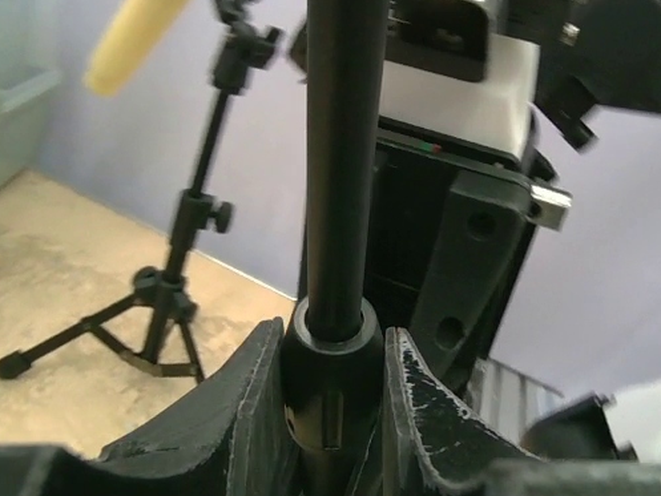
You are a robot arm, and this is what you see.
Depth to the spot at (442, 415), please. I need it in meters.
0.085 m

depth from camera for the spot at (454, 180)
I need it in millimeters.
164 mm

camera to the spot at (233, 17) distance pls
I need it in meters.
0.342 m

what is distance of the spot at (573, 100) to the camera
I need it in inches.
8.5 in

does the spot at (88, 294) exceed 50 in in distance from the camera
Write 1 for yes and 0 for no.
0

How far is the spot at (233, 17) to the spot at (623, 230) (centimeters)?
42.1 cm

